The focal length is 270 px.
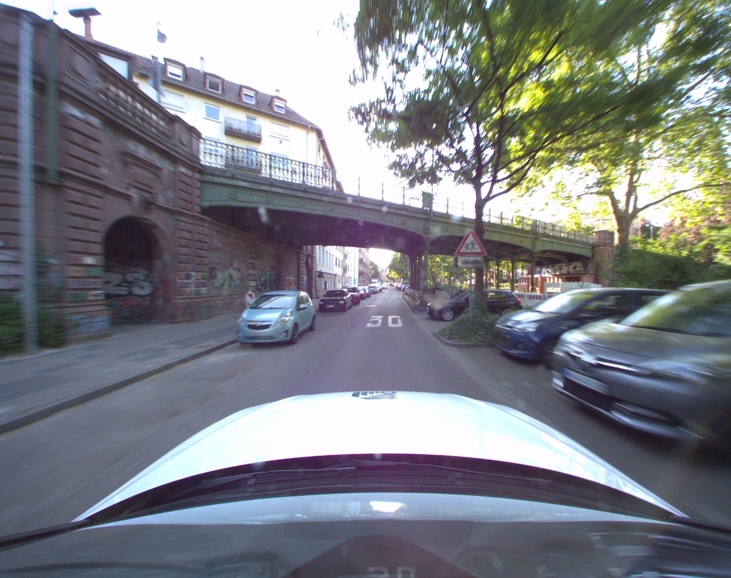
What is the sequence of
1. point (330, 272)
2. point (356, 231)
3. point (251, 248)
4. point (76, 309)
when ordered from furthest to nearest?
point (330, 272)
point (356, 231)
point (251, 248)
point (76, 309)

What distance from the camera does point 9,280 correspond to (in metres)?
6.18

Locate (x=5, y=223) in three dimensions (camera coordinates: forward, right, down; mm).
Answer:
(6147, -8200, -1408)

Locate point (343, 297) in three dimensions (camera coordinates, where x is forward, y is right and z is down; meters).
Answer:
(17.85, -1.77, 0.64)

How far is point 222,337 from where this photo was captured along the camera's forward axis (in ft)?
27.5

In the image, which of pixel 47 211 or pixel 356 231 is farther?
pixel 356 231

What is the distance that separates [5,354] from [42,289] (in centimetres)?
161

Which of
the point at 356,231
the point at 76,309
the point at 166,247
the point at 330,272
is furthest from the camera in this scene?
the point at 330,272

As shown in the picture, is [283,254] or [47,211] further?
[283,254]

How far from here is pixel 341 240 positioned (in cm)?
2224

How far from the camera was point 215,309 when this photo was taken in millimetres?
12437

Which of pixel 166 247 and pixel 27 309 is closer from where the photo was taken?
pixel 27 309

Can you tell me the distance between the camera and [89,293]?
24.0 feet

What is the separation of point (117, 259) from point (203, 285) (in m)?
2.83

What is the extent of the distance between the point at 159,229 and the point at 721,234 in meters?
21.8

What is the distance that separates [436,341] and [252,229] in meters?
14.3

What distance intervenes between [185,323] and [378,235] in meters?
13.3

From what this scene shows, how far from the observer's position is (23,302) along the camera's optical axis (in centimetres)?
629

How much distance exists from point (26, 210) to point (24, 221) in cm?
63

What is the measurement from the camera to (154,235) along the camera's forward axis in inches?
386

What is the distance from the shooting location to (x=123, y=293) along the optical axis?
33.1 ft

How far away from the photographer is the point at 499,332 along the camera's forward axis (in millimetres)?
5865

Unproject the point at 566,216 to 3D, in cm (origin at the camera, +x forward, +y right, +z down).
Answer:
(1862, 1335, -475)
